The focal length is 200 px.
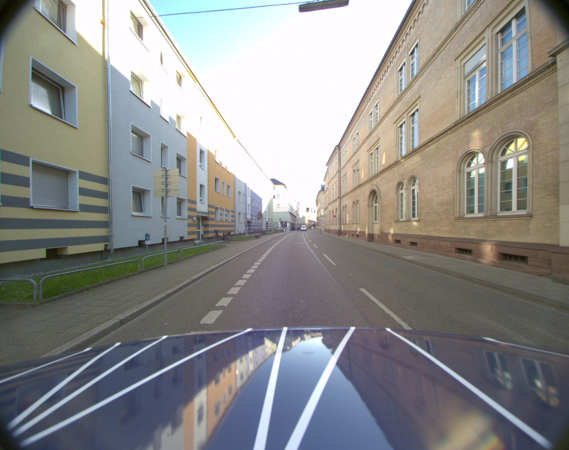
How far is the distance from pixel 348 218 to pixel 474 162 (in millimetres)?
18808

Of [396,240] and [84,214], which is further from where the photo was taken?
[396,240]

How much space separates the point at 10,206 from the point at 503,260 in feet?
47.9

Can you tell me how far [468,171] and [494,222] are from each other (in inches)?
101

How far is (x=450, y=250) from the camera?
906 centimetres

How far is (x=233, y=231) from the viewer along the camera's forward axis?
23.7 metres

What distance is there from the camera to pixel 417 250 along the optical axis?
37.2 ft

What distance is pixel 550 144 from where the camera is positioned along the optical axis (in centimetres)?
550

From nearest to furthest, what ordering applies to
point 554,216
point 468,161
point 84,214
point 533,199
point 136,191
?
1. point 554,216
2. point 533,199
3. point 84,214
4. point 468,161
5. point 136,191

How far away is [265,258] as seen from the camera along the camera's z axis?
33.3ft

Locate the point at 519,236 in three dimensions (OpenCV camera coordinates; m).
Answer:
(7.37, 0.29, 6.30)

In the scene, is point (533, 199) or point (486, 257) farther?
point (486, 257)

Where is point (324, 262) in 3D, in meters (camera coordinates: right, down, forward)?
(1.70, 1.56, 8.81)

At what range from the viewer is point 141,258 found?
899cm

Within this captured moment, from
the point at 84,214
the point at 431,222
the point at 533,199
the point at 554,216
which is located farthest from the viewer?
the point at 431,222

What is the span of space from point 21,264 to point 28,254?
0.25 meters

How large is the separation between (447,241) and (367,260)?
369 cm

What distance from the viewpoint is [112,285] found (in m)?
5.24

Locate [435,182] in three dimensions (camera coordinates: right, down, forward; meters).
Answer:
(7.54, -2.24, 10.05)

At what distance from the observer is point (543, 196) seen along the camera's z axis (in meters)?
5.67

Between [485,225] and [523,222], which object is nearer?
[523,222]

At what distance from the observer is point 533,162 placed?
19.4 ft

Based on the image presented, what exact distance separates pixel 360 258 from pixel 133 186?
11.5 meters
